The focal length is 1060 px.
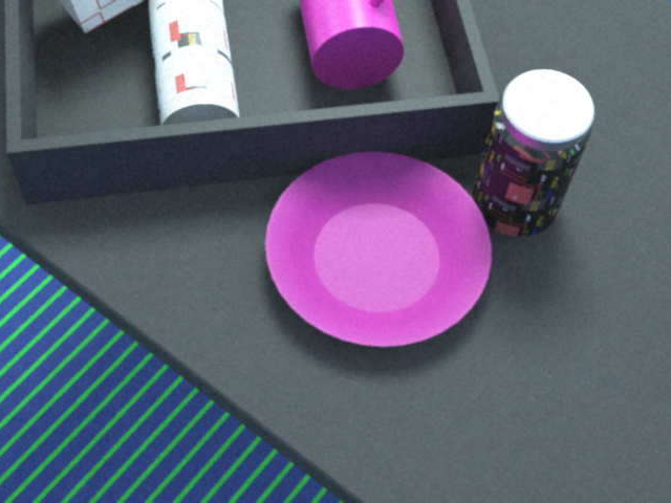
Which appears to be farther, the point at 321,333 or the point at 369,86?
the point at 369,86

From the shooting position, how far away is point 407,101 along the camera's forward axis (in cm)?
87.8

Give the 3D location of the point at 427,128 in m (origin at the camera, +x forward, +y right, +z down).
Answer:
(0.899, 0.077, -0.104)

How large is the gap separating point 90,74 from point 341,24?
0.24m

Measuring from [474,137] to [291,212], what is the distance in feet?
0.57

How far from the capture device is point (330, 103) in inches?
37.97

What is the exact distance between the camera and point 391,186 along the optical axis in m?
0.91

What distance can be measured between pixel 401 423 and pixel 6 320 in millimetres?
932

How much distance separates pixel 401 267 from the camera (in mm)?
879

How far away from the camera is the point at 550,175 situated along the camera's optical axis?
2.692 feet

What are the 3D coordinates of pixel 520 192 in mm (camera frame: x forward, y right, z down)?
(843, 146, -47)

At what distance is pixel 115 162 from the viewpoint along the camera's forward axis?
868 millimetres

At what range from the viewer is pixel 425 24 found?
1018 mm

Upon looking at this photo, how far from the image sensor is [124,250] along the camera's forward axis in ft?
2.89

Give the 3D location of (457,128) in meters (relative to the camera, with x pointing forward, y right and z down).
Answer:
(0.906, 0.104, -0.105)

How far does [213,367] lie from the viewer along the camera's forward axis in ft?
2.73

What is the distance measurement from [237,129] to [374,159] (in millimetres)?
127

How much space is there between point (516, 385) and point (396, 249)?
0.490 ft

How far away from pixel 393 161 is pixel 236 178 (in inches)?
5.35
